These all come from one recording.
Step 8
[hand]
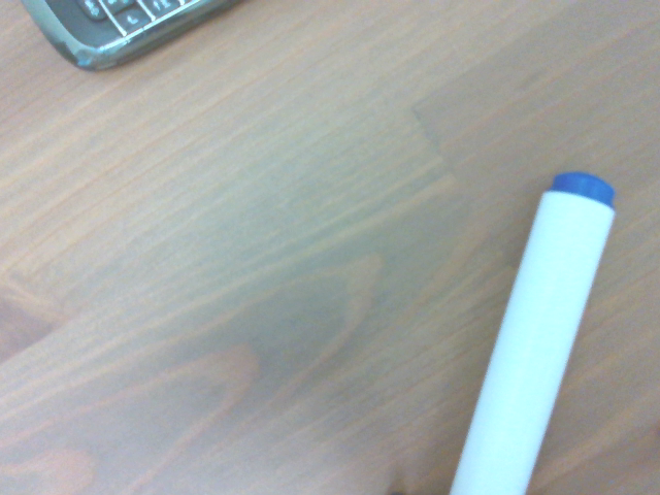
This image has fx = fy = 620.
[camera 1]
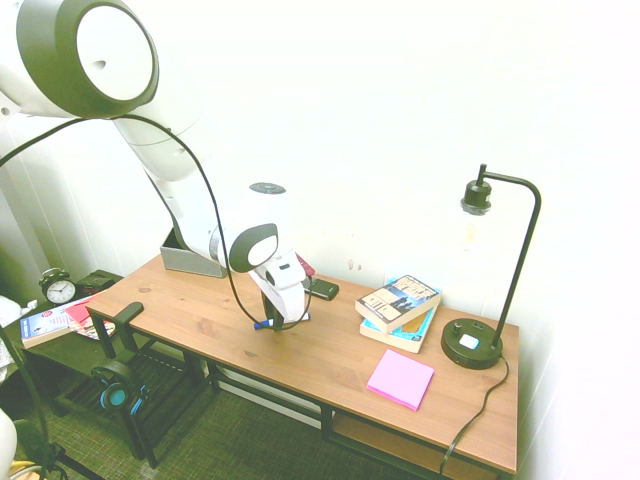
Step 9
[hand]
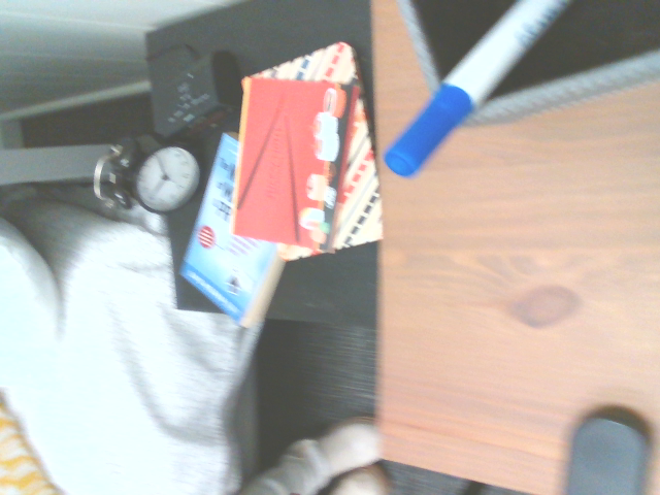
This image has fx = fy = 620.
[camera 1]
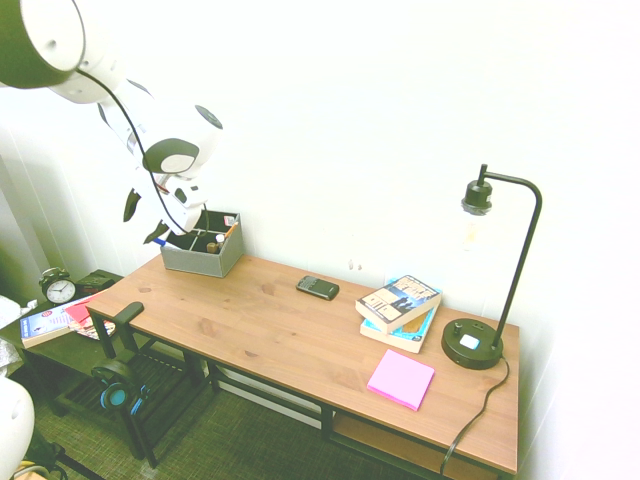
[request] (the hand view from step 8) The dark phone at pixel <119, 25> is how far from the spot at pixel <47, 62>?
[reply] They're about 1.0 inches apart.
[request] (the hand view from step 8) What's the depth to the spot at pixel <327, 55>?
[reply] Its depth is about 6.1 inches.
